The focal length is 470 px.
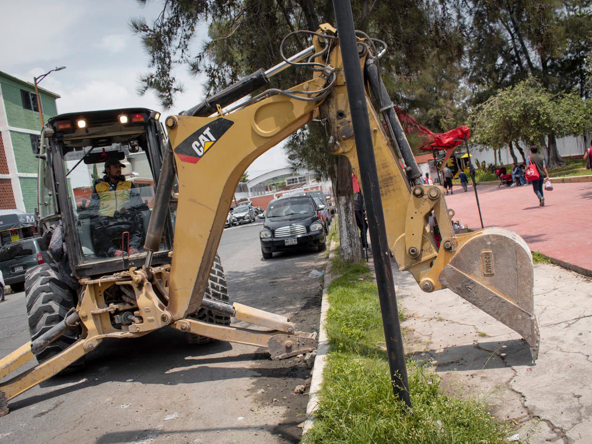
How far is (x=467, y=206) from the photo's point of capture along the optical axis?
1945 cm

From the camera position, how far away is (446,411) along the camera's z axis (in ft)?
10.4

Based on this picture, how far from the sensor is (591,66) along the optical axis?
13088 mm

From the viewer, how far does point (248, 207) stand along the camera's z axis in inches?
1573

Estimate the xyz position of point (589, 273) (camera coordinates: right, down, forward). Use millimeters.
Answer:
(3792, 663, 6095)

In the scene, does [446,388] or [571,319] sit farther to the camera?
[571,319]

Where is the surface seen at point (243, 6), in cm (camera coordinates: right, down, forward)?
(-101, -412, 894)

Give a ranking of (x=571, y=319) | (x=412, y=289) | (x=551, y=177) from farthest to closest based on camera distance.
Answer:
(x=551, y=177)
(x=412, y=289)
(x=571, y=319)

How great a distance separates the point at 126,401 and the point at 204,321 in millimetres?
1379

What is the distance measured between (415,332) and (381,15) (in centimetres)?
637

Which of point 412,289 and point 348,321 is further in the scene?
point 412,289

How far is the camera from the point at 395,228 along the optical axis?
4033 millimetres

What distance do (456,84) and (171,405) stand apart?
130ft

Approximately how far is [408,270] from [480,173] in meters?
37.7

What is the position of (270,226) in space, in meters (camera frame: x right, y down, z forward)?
(-0.78, 0.13, 14.23)

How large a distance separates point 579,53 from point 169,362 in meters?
32.5

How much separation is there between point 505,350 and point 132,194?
14.8 ft

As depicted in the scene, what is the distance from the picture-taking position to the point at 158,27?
850 centimetres

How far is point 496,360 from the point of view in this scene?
4.24 meters

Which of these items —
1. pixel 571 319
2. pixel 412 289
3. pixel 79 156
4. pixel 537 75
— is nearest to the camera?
pixel 571 319

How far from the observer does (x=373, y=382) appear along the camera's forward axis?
3.64 metres

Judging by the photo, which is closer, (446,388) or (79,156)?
(446,388)

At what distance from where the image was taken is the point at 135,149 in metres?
6.10
